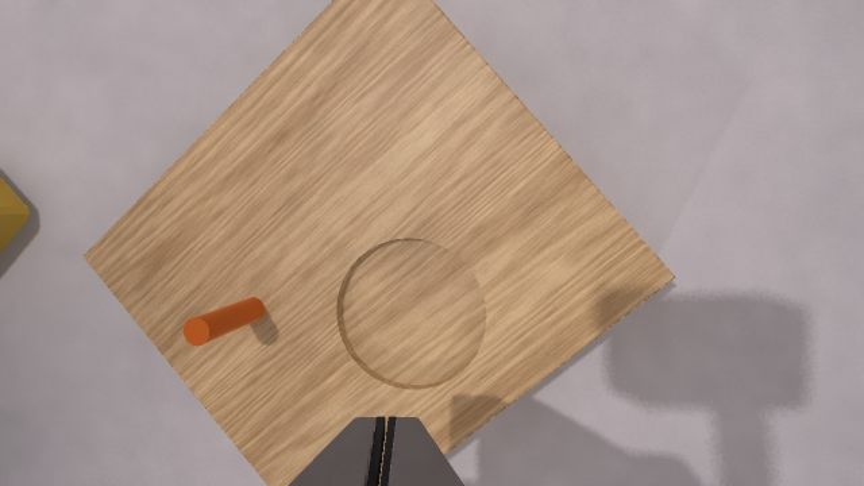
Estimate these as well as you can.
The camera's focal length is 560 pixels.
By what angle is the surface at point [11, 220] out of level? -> 90°
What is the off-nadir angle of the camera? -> 11°
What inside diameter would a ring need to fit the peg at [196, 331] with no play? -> 0.008m
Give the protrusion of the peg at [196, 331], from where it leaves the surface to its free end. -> 0.032m
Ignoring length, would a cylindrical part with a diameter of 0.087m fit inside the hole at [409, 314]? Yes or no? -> no
